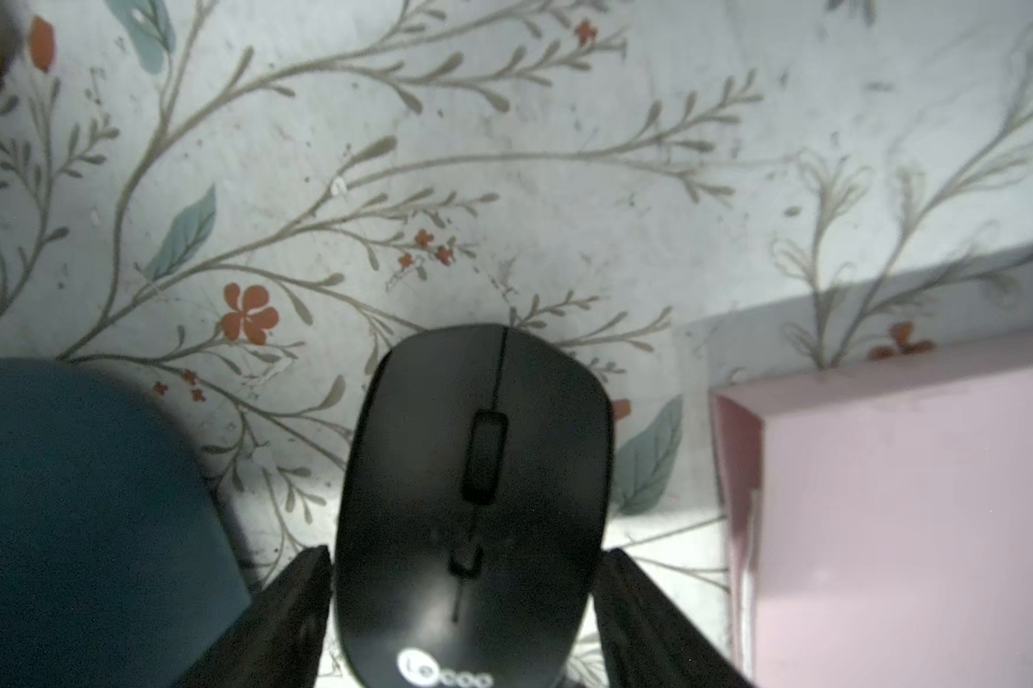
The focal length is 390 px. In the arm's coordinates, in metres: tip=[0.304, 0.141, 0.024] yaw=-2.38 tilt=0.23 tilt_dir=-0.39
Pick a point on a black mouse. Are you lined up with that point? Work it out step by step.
Black mouse: pixel (473, 508)
Going straight down, the gripper lands at: (469, 569)
Gap right in the image ≈ 0.002 m
Gap up in the image ≈ 0.023 m
Image right, in the arm's axes = (cos(yaw), sin(yaw)) = (cos(-2.38), sin(-2.38)) = (-0.724, -0.690)
Image up, in the arm's axes = (-sin(yaw), cos(yaw)) = (0.690, -0.724)
Move = gap right × image right + gap up × image up = 0.002 × (-0.724, -0.690) + 0.023 × (0.690, -0.724) = (0.014, -0.018) m
New position = tip + move = (0.304, 0.141) + (0.014, -0.018) = (0.318, 0.123) m
Distance to move = √(0.014² + (-0.018)²) = 0.023 m
Lined up (within 0.02 m)? 0.023 ≥ 0.02, so no
